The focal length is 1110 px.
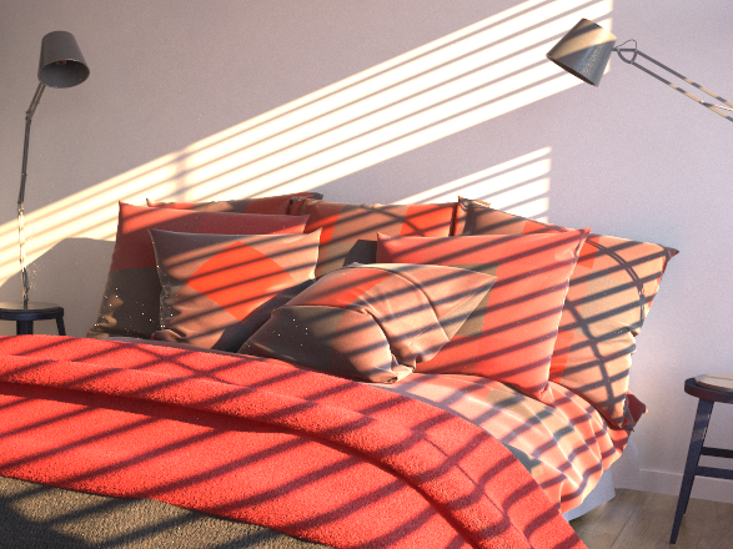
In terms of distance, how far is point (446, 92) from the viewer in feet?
13.8

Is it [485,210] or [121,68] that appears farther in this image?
[121,68]

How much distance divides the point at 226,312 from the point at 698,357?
5.44ft

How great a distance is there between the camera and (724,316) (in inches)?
152

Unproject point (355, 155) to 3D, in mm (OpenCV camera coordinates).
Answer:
(-45, -471, 4361)

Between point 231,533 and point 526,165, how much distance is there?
2.36 meters

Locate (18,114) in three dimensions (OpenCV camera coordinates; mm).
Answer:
(-1588, -732, 4992)

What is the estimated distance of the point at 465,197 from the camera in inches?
165

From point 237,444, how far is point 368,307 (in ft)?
3.42

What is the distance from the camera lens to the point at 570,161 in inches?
159

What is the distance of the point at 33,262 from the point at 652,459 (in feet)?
9.31

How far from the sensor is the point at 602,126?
13.1 ft

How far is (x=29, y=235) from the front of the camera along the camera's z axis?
501cm

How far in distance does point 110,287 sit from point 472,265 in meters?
1.35

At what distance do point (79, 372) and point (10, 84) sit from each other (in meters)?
2.89

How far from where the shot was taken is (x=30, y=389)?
2.65m

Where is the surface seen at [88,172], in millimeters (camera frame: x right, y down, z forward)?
(-1235, -451, 4864)

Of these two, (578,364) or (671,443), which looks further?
(671,443)

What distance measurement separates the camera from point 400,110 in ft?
14.0

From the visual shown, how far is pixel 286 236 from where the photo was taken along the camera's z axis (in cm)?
394

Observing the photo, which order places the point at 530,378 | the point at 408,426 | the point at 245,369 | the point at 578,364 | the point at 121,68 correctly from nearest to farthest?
1. the point at 408,426
2. the point at 245,369
3. the point at 530,378
4. the point at 578,364
5. the point at 121,68

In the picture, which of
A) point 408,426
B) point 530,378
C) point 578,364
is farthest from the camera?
point 578,364

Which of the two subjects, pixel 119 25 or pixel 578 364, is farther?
pixel 119 25
